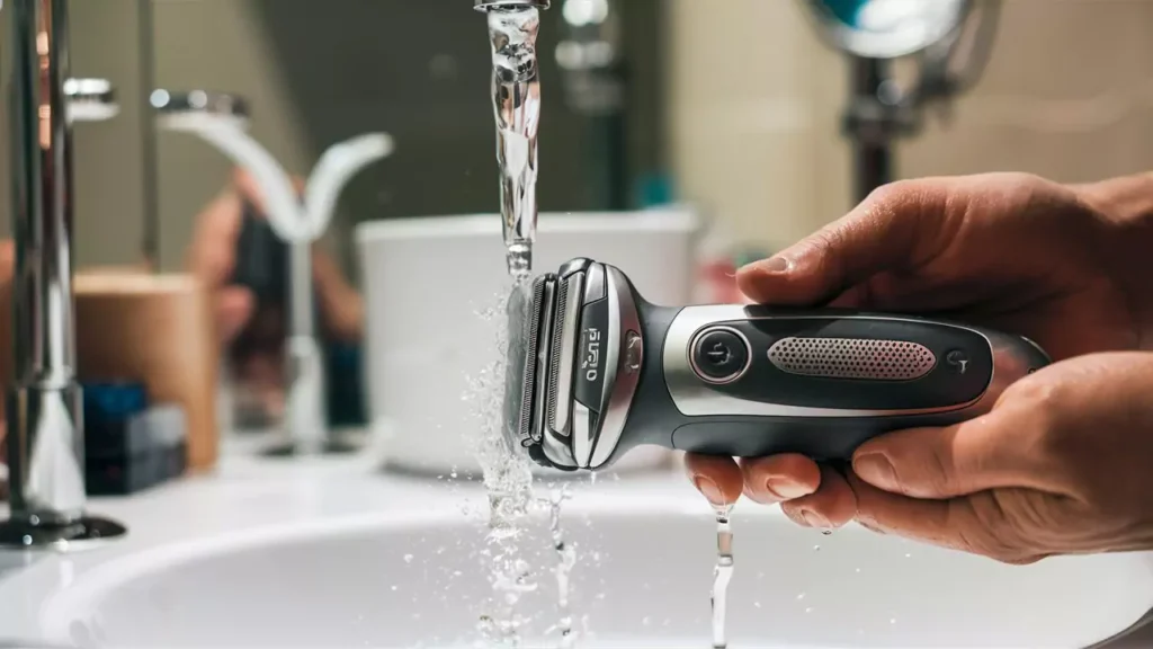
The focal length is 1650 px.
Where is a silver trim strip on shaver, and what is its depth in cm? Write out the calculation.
Pixel: (729, 406)
Edge pixels: (663, 367), (1022, 374)
Span in pixels = sqrt((1022 - 663)^2 + (374 - 367)^2) = 359 px
Actual span ≈ 10.5 cm
Depth = focal length * actual span / span in pixels = 1650 * 10.5 / 359 = 48.3 cm
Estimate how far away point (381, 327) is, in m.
0.687
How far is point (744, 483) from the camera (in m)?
0.503
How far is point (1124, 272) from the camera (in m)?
0.556
